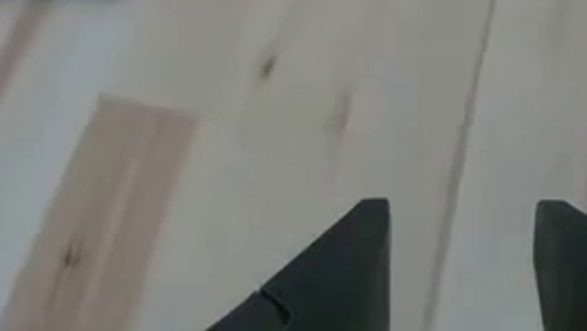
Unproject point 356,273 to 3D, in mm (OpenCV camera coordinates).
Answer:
(7, 11, 80)

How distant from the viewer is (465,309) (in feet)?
0.77

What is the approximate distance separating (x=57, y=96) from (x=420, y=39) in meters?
0.14

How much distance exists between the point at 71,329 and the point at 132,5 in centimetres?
12.2

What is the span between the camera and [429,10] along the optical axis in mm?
279

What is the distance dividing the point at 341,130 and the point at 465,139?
4.5cm

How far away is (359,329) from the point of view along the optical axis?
0.07 metres

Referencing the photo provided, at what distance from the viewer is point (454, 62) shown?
269mm

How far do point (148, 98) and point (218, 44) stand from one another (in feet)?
0.11

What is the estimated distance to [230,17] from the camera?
285 mm

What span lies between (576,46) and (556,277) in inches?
7.85

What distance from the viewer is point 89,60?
0.930ft

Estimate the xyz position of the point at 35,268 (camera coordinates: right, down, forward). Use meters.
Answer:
(-0.082, 0.033, 0.255)

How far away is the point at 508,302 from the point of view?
0.768ft

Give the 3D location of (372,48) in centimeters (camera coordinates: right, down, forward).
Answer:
(3.0, -4.4, 27.4)

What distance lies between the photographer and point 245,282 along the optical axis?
0.25 metres

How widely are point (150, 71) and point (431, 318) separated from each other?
135 mm

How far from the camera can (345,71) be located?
27.2 centimetres
